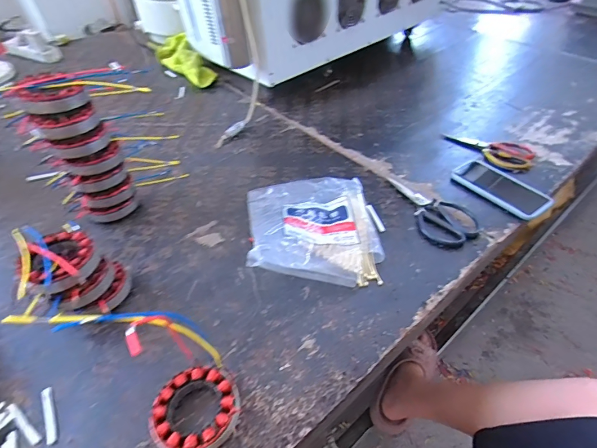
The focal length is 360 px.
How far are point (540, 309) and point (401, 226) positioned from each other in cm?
76.4

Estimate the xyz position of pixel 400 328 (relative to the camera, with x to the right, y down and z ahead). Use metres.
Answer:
(0.133, 0.136, 0.459)

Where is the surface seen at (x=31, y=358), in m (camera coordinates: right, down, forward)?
(-0.328, 0.167, 0.462)

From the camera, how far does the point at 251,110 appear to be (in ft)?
2.727

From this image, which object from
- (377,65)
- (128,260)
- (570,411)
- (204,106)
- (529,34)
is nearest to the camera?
(570,411)

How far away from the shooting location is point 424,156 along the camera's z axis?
0.745 m

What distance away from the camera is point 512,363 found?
37.49 inches

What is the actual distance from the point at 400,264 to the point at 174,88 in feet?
2.622

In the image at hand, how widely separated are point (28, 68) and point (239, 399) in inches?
47.51

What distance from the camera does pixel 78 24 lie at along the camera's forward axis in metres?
1.345

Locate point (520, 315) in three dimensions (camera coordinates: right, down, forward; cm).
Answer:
(65.8, 27.1, 102.7)

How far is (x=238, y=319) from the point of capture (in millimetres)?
485

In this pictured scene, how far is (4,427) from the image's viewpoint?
1.307 feet

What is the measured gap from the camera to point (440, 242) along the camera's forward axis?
0.555 meters

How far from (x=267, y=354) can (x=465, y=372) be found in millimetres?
734

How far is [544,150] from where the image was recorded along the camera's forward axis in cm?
72.5

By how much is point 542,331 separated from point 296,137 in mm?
883

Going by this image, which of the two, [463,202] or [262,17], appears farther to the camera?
[262,17]

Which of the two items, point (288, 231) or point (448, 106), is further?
point (448, 106)

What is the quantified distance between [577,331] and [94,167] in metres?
1.240

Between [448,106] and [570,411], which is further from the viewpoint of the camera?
[448,106]

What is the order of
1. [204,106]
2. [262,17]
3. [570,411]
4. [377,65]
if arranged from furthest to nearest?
1. [377,65]
2. [204,106]
3. [262,17]
4. [570,411]

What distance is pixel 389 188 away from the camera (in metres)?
0.662
